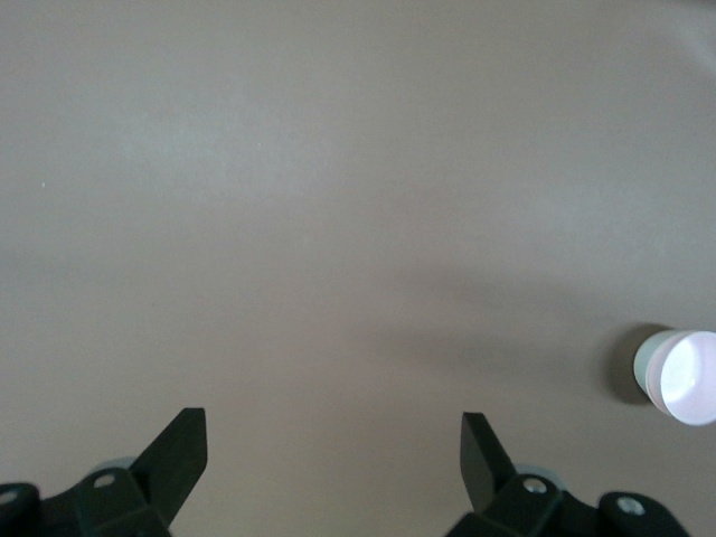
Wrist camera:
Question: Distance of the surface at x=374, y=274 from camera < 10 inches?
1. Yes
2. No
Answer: 2

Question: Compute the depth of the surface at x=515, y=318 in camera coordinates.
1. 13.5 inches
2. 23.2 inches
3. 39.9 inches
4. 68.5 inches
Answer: 2

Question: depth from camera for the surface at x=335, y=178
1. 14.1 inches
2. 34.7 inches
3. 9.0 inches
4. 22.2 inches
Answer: 4

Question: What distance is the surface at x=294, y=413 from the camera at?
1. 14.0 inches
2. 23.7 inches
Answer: 2

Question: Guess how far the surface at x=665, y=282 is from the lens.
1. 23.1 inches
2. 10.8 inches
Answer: 1

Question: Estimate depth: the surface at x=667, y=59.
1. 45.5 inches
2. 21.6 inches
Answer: 2

